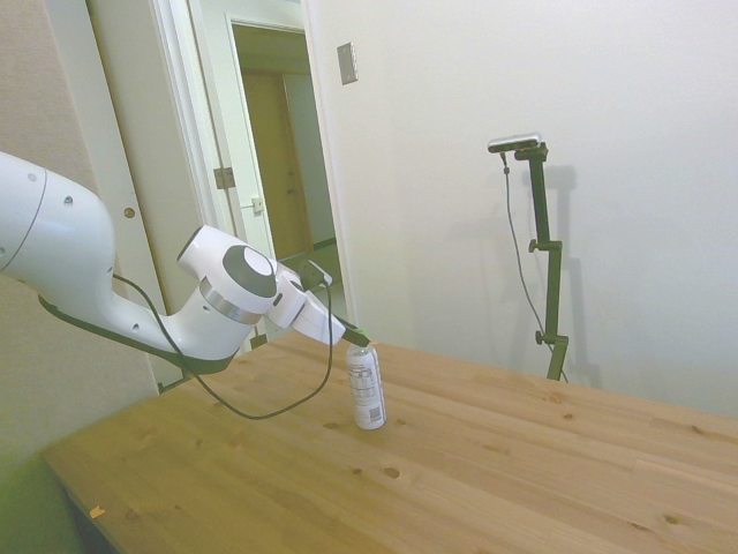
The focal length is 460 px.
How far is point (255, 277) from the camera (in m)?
0.602
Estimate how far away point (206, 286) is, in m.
0.602
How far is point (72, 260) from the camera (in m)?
0.446
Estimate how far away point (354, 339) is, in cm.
81.0
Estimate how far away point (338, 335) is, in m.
0.706
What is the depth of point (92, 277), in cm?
47.2
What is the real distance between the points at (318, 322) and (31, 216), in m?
0.382
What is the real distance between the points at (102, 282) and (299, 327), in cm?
27.8
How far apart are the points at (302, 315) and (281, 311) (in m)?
0.032
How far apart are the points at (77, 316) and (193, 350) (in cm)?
14.5
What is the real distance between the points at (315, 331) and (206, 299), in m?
0.170
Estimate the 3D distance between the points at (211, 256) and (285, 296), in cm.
12.5
